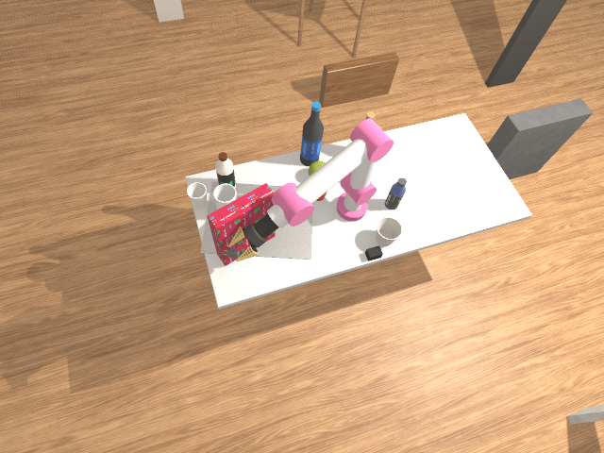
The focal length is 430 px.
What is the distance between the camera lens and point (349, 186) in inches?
57.22

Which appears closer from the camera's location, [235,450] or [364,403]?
[235,450]

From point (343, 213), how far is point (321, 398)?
859 millimetres

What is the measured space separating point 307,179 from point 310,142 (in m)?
0.378

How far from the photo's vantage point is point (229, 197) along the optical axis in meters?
1.570

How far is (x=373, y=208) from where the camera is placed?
5.314 ft

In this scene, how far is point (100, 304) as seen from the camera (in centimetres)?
199.7

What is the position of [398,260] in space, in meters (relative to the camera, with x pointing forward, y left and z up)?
(2.207, -0.502, -0.174)

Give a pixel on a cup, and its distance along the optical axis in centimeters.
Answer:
[388,231], 156.5 centimeters

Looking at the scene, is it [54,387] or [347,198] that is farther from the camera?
[54,387]

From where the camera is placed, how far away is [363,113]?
267.2 centimetres

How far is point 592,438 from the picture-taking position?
1860 mm

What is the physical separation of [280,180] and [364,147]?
50.5 cm

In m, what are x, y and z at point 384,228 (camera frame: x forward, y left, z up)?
(1.559, -0.302, -0.009)

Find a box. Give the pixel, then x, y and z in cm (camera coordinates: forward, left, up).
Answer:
[238, 218], at (125.6, 18.8, 2.4)

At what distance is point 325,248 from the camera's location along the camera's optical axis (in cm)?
152.5

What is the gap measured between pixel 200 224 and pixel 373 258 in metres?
0.631

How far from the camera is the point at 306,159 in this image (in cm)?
165.8

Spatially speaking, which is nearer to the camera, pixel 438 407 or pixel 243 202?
pixel 243 202

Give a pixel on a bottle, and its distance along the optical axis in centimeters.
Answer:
[311, 137], 153.5 centimeters
